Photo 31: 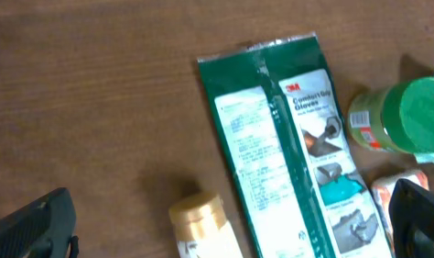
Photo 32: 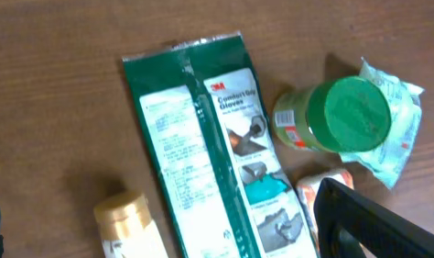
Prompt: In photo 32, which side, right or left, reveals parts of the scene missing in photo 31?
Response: right

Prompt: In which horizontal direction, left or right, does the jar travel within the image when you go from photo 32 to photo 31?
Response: right

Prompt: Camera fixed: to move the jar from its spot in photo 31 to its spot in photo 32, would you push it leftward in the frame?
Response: yes

